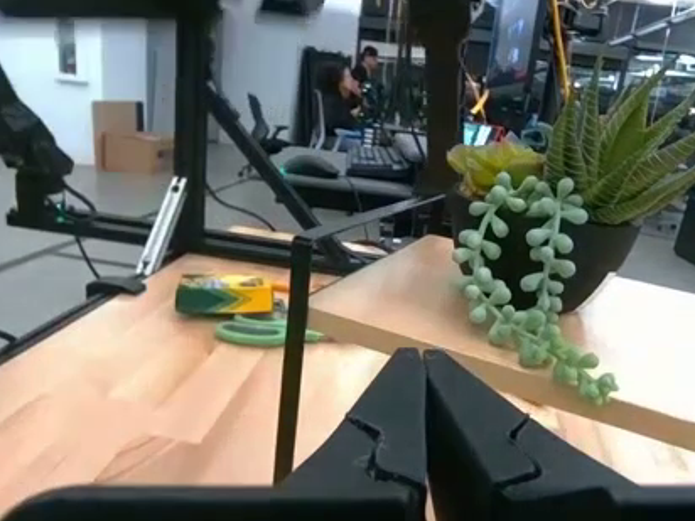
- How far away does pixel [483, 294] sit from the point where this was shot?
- 25.7 centimeters.
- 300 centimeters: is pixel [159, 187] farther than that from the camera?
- Yes.
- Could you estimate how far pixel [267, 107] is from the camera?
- 554.4 centimeters.
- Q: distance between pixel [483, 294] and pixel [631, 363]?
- 7.4 centimeters.
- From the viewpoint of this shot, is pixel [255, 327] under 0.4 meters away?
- No.
